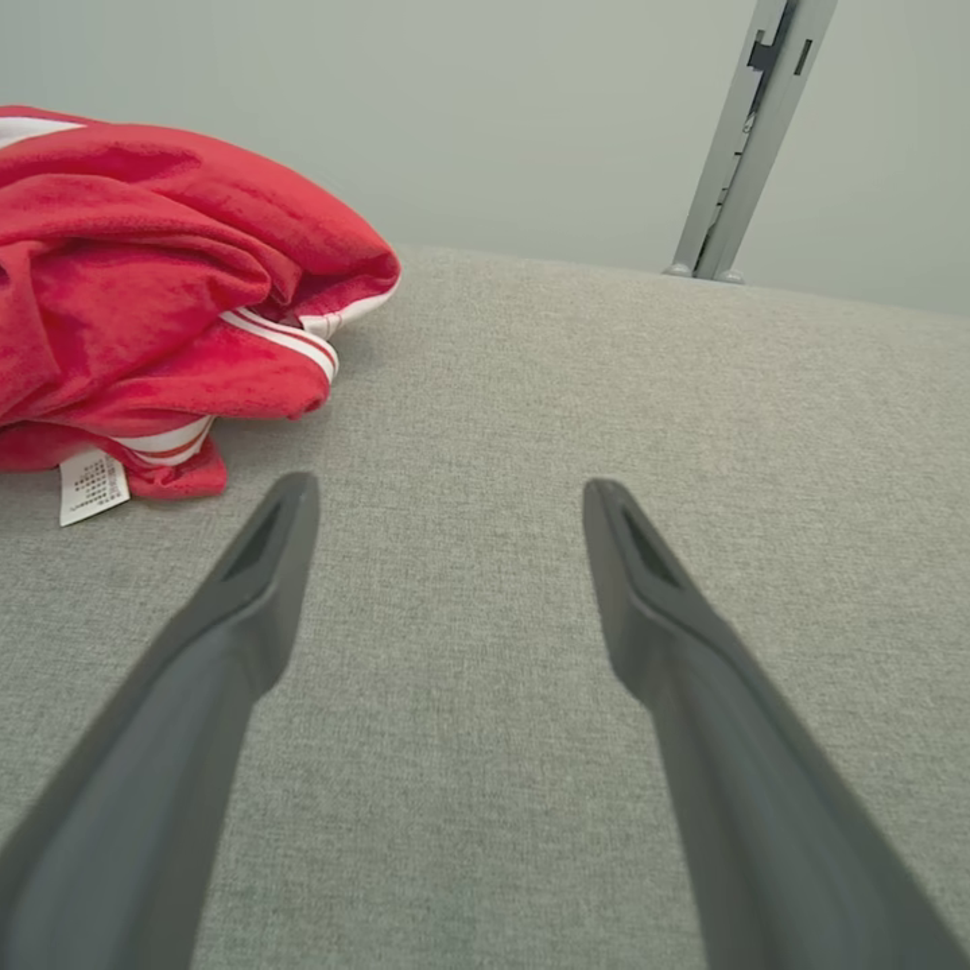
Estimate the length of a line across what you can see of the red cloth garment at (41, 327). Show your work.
Actual size: about 13.8 cm
Edges: (34, 469), (52, 113)
Size in pixels = sqrt((52 - 34)^2 + (469 - 113)^2) = 356 px
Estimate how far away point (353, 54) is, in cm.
70.9
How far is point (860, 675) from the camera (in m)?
0.217
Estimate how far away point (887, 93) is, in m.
0.712
